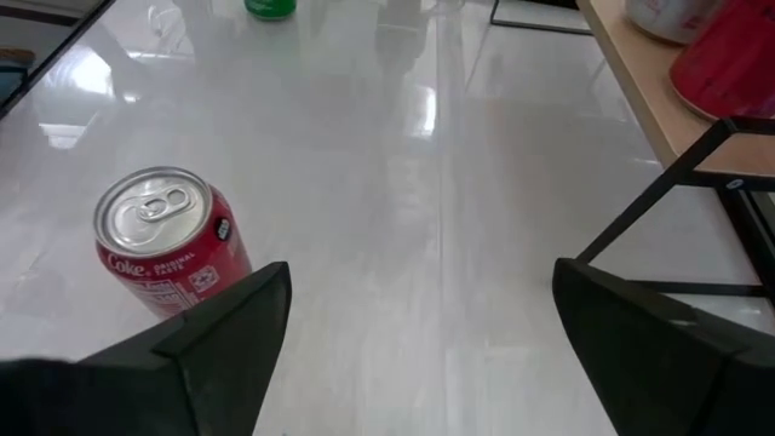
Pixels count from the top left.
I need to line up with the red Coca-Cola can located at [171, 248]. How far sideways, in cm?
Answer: 11.2 centimetres to the left or so.
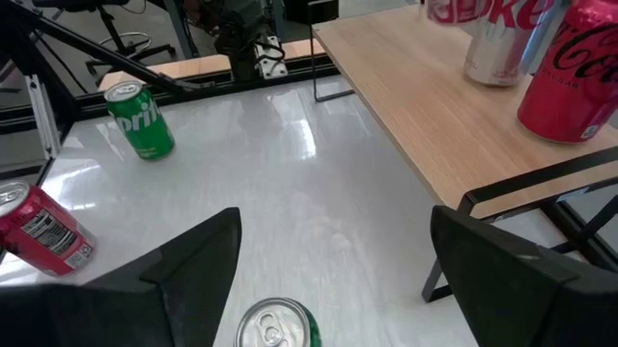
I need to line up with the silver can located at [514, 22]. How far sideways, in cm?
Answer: 18.9 centimetres to the right or so.
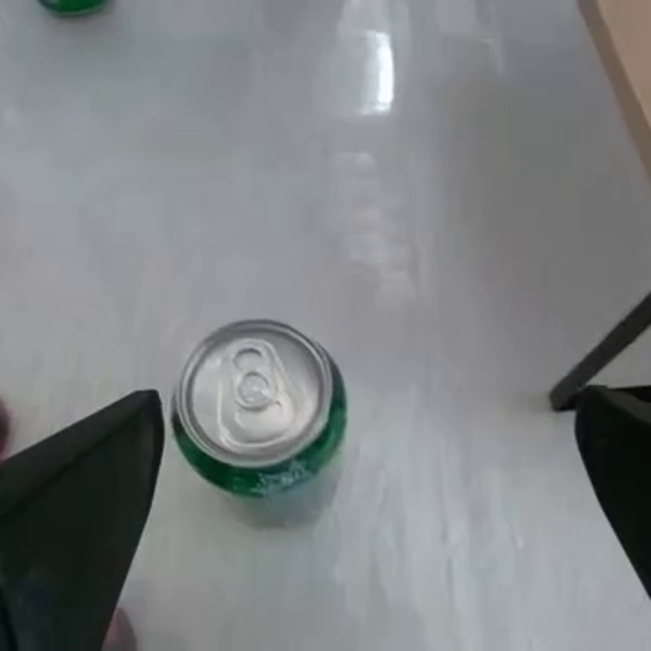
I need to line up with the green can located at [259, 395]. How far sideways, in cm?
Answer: 3.0 centimetres to the left or so.
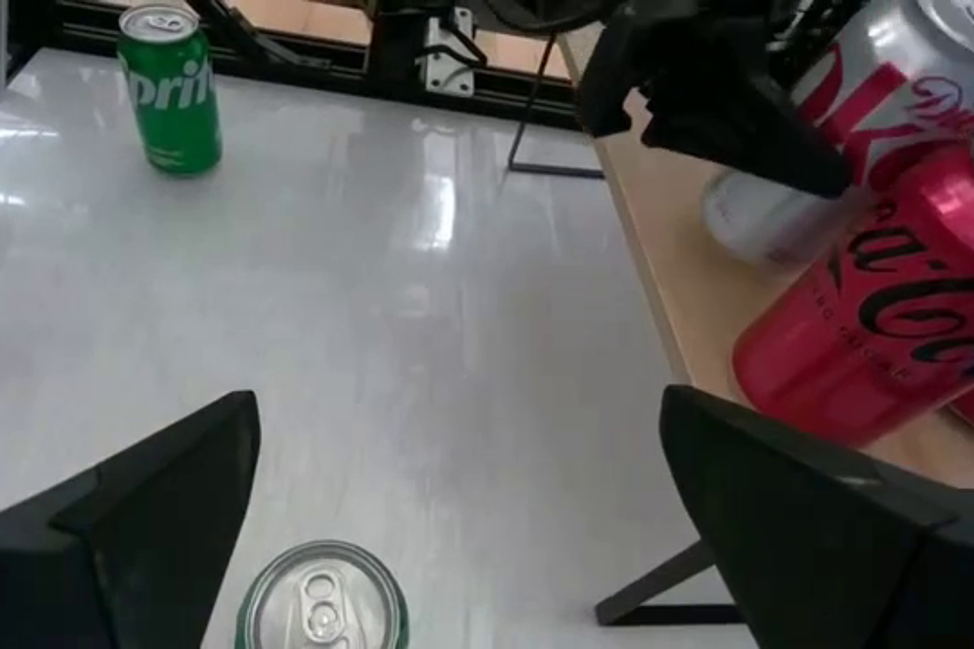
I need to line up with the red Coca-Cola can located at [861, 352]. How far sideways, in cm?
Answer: 14.8 centimetres to the right or so.
